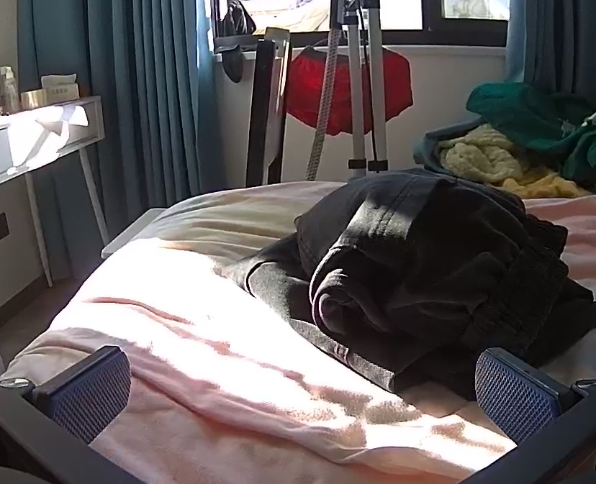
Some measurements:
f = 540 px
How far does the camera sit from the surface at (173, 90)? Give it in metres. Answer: The camera is 1.872 metres from the surface at (173, 90).
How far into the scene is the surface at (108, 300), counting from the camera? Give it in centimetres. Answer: Close to 56.5 centimetres.
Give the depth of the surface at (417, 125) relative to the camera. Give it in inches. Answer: Around 75.2 inches.
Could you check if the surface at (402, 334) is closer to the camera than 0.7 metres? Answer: Yes
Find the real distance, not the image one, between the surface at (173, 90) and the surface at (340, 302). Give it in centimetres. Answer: Roughly 163.2 centimetres.
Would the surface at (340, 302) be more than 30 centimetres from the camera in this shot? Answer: Yes
